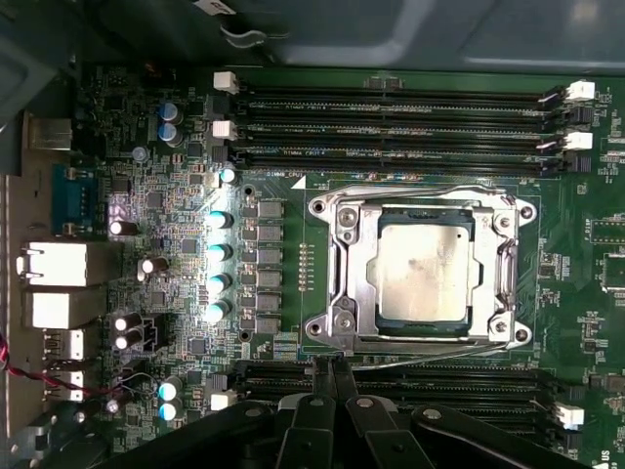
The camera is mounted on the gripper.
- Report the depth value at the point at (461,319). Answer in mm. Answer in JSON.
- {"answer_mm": 170}
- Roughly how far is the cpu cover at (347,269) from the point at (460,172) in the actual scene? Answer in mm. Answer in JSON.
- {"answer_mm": 67}
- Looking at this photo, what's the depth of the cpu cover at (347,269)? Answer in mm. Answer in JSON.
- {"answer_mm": 171}
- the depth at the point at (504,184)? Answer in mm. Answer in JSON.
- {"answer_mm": 174}
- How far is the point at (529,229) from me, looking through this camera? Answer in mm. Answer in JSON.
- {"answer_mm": 175}
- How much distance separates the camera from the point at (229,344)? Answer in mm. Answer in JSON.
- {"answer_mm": 178}
